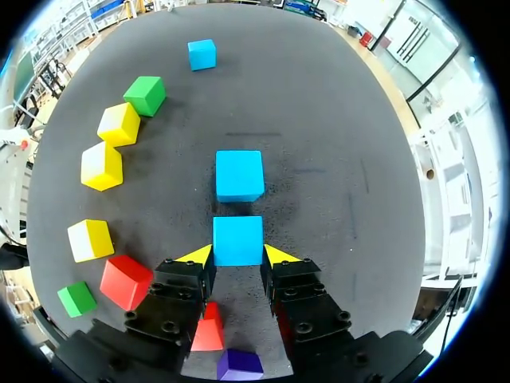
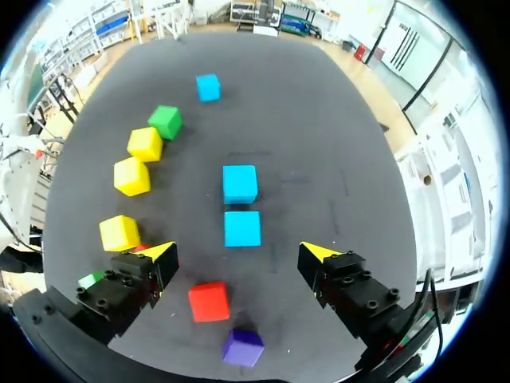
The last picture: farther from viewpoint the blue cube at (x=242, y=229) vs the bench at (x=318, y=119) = bench
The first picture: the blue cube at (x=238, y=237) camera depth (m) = 0.095
